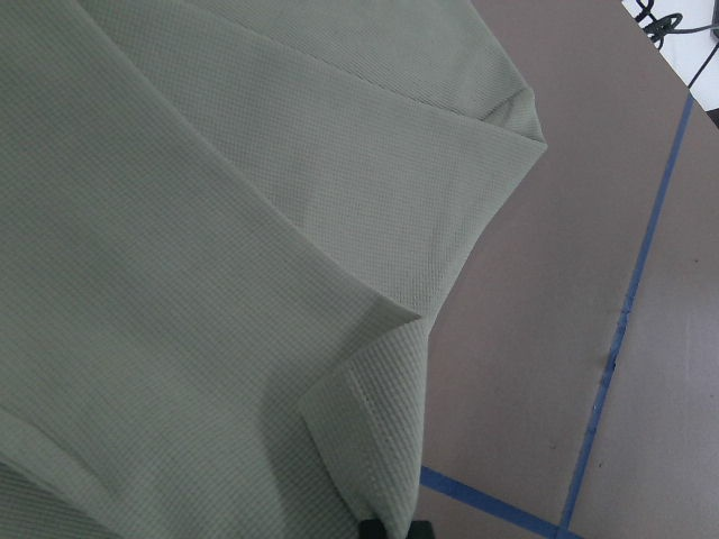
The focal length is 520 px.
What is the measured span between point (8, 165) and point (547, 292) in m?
0.320

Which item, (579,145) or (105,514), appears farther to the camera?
(579,145)

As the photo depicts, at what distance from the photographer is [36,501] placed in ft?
0.647

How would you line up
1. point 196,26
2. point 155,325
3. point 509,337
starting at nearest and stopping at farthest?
1. point 155,325
2. point 196,26
3. point 509,337

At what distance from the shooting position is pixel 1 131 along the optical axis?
7.96 inches

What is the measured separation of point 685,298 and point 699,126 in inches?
6.44

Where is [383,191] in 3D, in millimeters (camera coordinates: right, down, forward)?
(13, -46, 298)

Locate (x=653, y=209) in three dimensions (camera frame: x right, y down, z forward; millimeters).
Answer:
(246, -53, 438)

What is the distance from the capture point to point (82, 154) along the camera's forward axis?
21.1cm

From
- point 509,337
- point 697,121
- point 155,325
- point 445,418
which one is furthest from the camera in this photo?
point 697,121

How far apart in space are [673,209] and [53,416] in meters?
0.479

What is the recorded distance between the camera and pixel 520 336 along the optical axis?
351mm

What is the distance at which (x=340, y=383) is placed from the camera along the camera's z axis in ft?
0.604

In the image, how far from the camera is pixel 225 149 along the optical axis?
0.820 feet

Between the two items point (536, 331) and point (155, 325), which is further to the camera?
point (536, 331)

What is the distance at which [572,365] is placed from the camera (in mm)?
376

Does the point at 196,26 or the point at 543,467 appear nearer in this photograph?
the point at 196,26

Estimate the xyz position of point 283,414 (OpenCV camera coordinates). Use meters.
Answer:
(-0.031, 0.058, 0.211)

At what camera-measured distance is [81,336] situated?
8.01 inches

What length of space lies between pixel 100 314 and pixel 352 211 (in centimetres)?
13.5

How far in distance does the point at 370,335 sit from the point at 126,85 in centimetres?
14.7

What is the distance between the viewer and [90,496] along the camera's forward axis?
189 mm
